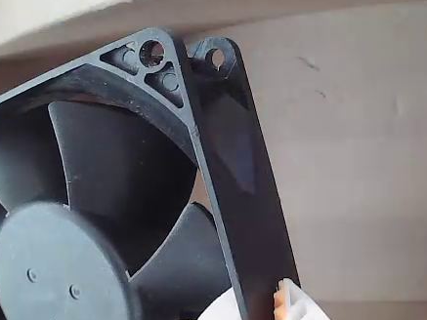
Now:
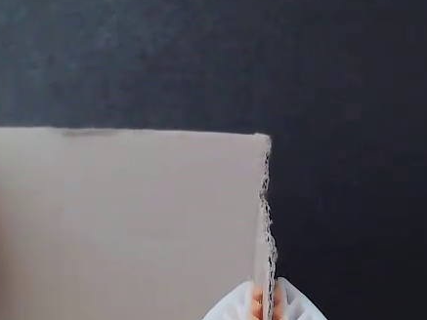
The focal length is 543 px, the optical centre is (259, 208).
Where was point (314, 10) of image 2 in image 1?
out of view
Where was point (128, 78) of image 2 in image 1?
out of view
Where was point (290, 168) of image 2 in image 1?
out of view
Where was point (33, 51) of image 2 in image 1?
out of view
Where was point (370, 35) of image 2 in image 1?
out of view
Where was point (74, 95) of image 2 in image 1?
out of view
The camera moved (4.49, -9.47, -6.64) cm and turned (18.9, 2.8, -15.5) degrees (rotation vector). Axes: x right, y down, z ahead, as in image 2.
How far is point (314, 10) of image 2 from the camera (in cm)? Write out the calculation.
In image 1: out of view, so can't triangulate
Depth by eye ≈ 30.0 cm
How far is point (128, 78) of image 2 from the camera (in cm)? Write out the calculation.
In image 1: out of view, so can't triangulate
Depth by eye ≈ 33.8 cm
